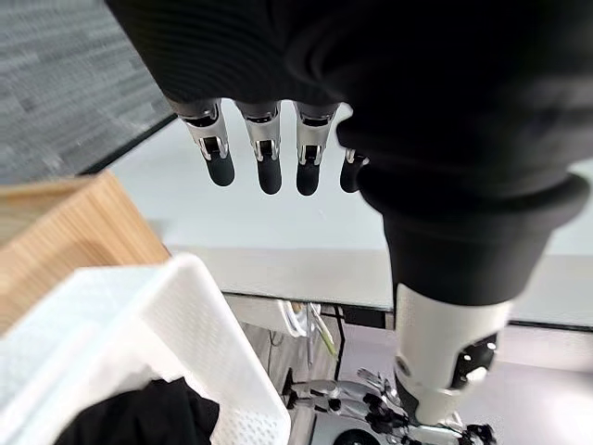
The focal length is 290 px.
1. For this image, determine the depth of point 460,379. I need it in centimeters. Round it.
Estimated at 9 centimeters.
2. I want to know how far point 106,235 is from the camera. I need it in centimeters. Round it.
About 31 centimeters.
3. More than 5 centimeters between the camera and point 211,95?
Yes
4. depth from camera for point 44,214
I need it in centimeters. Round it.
The camera is 26 centimeters from point 44,214.
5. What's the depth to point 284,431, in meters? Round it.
That's 0.44 meters.
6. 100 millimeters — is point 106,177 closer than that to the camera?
No
